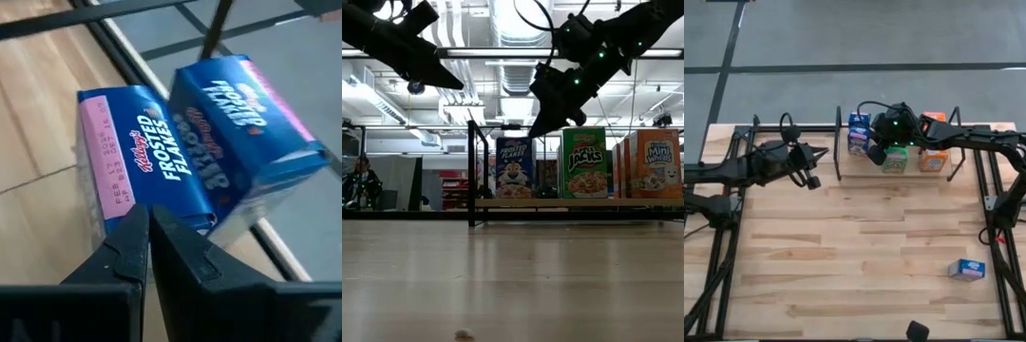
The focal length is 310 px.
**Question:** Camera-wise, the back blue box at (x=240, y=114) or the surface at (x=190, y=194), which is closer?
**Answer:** The surface at (x=190, y=194).

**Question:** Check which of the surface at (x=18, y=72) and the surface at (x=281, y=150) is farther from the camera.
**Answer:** The surface at (x=18, y=72).

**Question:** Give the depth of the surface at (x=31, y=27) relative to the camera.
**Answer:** 5.2 inches.

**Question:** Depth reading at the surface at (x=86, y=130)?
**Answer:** 4.9 inches.

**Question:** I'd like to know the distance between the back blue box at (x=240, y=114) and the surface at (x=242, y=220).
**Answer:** 2.7 inches.

